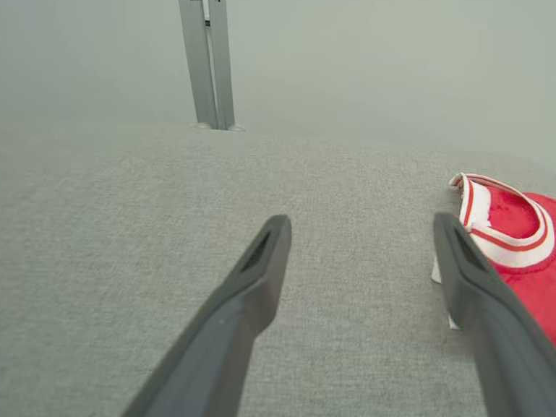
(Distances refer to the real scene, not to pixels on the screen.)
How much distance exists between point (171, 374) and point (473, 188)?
285 millimetres

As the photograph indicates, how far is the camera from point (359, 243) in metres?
0.27

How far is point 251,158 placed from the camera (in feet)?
1.24

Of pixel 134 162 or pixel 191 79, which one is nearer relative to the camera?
pixel 134 162

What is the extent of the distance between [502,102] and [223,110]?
0.57 m

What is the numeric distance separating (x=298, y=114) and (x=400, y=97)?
207 mm

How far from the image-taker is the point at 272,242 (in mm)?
97

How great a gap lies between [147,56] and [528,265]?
721 mm

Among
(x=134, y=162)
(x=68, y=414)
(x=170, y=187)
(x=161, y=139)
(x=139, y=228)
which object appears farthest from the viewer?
(x=161, y=139)

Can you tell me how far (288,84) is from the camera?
0.70m

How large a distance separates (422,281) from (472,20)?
55.8cm

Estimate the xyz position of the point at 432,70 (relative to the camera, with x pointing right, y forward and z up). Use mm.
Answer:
(290, 626, 262)

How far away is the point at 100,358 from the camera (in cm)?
20.6

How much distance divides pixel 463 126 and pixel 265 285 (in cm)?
73.0

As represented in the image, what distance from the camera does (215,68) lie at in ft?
2.31

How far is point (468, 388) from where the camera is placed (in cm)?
18.2

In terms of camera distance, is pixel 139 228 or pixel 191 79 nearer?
pixel 139 228

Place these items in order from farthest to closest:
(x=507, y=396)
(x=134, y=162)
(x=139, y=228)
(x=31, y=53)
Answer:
(x=31, y=53) → (x=134, y=162) → (x=139, y=228) → (x=507, y=396)

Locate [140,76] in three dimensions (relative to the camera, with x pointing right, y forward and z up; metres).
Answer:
(-0.260, 0.737, 0.256)

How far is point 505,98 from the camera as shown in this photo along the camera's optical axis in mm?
630

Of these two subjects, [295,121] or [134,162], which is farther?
[295,121]

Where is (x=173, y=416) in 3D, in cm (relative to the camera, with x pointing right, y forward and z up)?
(-1.7, 6.3, -3.4)

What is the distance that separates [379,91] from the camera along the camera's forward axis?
0.67 metres
